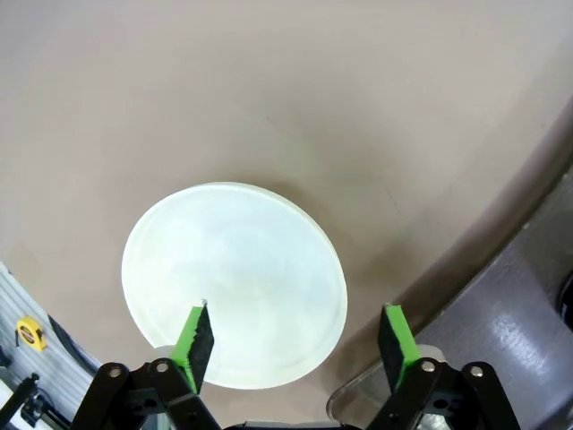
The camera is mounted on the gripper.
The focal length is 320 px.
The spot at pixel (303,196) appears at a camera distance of 18.0 cm.
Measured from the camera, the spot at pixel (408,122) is 16.3 cm away.
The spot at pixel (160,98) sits 17.1 cm from the camera.
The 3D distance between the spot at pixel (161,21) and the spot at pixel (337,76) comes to 11.0 cm.
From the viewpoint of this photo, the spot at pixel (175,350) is 10.6 cm away.
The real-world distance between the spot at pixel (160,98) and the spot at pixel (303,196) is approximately 10.2 cm.
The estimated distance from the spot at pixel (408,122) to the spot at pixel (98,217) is 20.5 cm.
